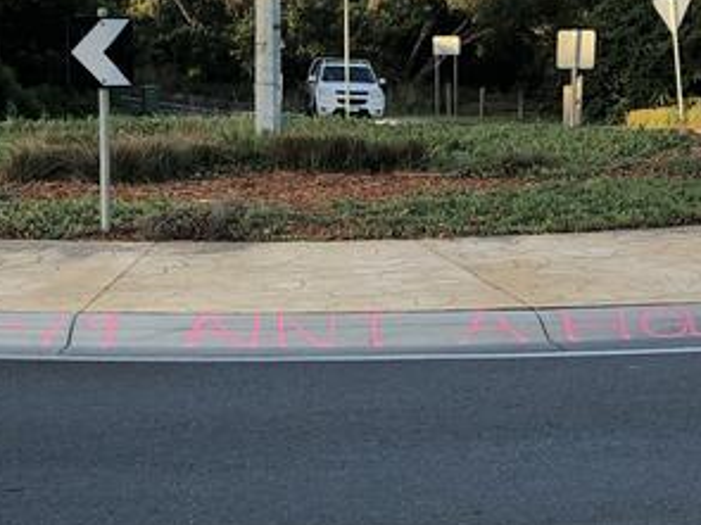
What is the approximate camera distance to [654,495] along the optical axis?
5.61 m

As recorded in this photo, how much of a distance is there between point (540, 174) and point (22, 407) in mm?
9988

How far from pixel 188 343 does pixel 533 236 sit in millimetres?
4459

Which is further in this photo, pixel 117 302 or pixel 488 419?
pixel 117 302

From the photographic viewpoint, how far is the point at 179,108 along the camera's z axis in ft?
163

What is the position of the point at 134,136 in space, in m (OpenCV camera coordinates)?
(-2.61, -1.52, 17.35)

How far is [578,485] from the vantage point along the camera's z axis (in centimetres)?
574

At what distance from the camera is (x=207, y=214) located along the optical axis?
1235 centimetres

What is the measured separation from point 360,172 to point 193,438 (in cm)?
1012

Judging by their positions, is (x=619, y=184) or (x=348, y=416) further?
(x=619, y=184)

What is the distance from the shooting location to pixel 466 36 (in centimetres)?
5331

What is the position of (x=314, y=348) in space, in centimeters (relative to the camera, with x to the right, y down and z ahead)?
(-21, 51, 850)

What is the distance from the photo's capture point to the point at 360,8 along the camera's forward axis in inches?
2092

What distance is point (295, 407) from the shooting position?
23.2 feet

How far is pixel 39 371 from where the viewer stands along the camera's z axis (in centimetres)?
792

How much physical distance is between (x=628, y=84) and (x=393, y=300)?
37.5 metres

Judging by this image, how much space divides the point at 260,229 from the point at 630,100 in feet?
115

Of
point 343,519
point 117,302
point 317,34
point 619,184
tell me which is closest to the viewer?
point 343,519

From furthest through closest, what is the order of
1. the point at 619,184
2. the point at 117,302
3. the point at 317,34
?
1. the point at 317,34
2. the point at 619,184
3. the point at 117,302

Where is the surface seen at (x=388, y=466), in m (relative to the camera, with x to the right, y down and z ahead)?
(0.16, 0.86, 6.03)

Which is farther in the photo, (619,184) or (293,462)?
(619,184)

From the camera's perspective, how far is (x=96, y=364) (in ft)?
26.6

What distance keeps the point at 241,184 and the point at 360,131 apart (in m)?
3.42
